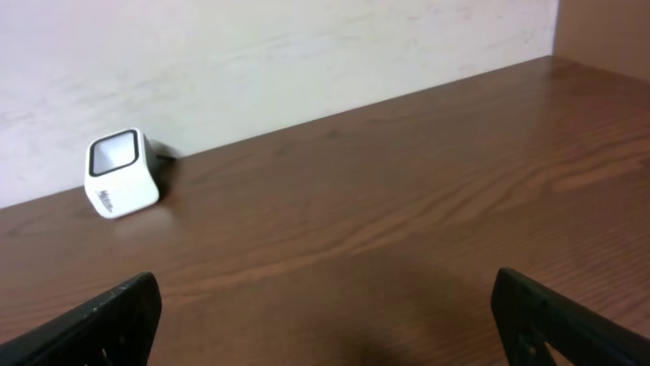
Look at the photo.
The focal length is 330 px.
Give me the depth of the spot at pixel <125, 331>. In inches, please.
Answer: Around 3.2 in.
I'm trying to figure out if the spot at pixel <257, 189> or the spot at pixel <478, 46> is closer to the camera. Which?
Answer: The spot at pixel <257, 189>.
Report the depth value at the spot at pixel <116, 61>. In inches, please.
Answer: Around 19.9 in.
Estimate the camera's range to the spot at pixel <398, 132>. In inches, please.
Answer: Around 19.5 in.
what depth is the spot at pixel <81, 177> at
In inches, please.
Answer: Around 23.2 in.
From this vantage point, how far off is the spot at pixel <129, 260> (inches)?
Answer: Around 15.3 in.
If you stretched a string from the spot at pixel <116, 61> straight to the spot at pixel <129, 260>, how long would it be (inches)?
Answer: Around 12.4 in.
